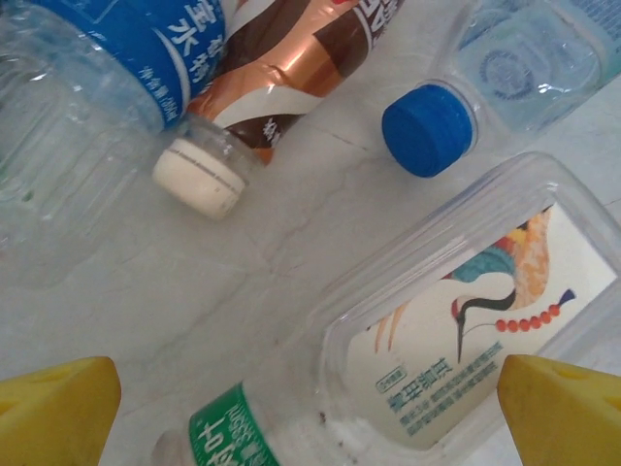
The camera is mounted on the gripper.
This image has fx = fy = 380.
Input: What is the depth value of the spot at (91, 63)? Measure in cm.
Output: 11.6 centimeters
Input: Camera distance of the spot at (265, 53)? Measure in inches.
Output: 5.2 inches
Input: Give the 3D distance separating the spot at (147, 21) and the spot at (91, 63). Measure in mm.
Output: 22 millimeters
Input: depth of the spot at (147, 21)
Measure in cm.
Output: 11.9 centimeters
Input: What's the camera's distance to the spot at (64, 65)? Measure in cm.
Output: 11.3 centimeters
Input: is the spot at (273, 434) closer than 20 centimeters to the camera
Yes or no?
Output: yes
